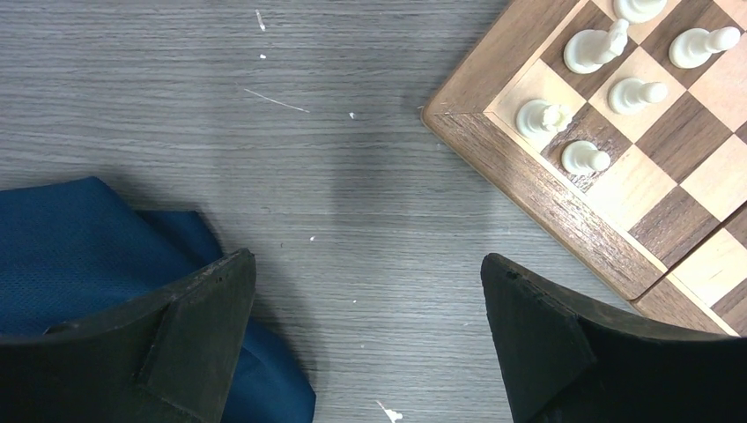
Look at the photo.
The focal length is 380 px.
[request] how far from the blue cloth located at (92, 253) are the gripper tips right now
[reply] 5.2 inches
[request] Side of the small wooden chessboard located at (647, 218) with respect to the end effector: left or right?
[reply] right
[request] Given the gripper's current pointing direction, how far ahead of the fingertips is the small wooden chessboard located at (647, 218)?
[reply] 1.3 inches
